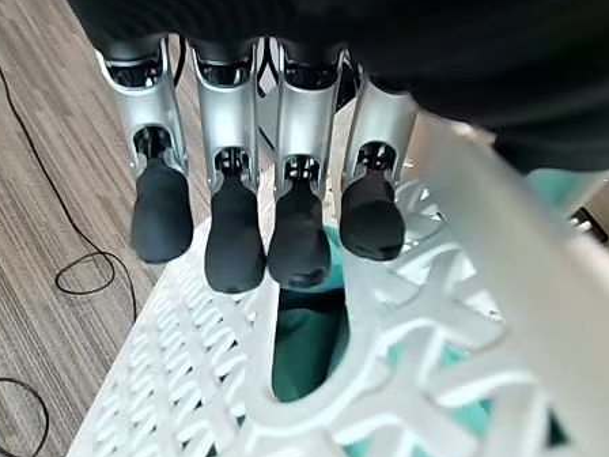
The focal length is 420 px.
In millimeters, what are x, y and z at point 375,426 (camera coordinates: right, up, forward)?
(21, -58, 124)

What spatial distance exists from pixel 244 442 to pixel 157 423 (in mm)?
57

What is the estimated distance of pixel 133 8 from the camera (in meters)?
0.072

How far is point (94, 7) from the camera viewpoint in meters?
0.073

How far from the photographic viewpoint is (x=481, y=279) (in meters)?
0.130

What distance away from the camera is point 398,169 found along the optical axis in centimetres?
10.9

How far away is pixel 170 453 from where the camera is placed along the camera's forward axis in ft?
0.571

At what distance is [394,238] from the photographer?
105 mm

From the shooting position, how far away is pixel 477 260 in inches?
5.16

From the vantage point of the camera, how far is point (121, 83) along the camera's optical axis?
0.339 ft

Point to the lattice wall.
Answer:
(403, 336)

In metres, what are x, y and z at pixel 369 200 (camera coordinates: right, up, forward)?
(0.015, 0.007, 0.104)

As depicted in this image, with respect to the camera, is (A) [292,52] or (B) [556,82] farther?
(A) [292,52]

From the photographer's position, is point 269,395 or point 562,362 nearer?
point 562,362

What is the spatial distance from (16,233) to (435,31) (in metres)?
1.011

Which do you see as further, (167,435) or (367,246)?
(167,435)

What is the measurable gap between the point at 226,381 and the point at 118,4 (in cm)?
15.2

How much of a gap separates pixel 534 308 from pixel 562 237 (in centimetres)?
1.9
